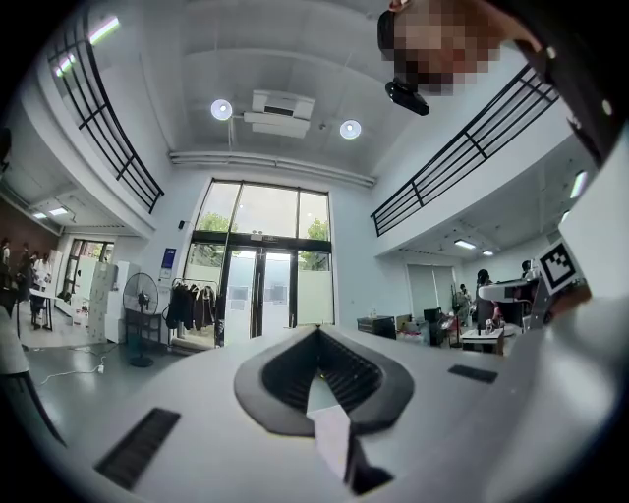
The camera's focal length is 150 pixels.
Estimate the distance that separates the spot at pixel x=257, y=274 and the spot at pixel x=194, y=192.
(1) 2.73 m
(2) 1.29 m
(1)
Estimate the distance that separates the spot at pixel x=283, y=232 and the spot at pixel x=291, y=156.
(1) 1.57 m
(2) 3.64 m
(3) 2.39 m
(3)
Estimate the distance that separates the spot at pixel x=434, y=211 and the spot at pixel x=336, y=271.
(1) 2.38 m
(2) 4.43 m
(1)
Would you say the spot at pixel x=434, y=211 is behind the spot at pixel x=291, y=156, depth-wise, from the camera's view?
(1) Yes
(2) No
(2)
